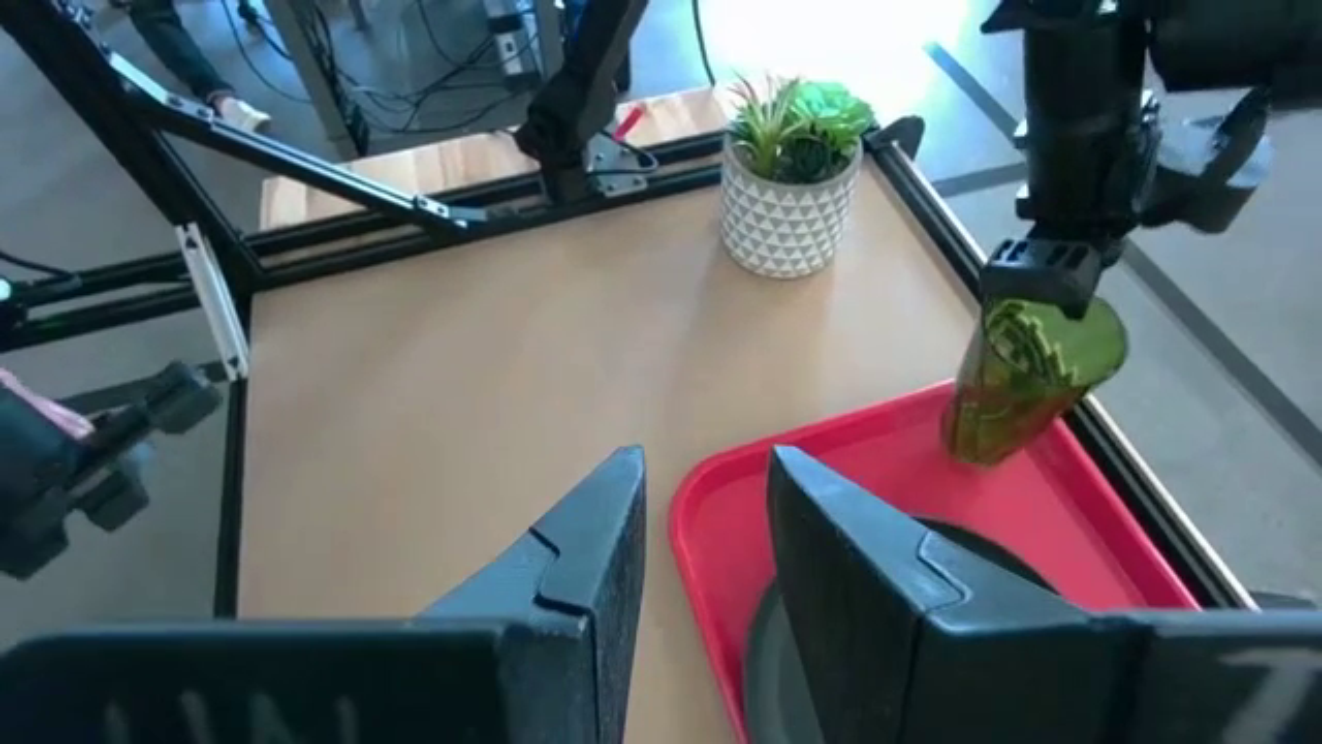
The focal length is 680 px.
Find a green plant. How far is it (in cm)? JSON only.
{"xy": [800, 122], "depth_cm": 60.7}
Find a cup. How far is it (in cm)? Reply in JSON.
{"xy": [1044, 354], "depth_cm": 39.9}
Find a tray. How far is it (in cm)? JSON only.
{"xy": [1040, 505], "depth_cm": 56.7}
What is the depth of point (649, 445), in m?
0.611
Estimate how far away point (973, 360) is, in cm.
45.4
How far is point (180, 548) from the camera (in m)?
0.578
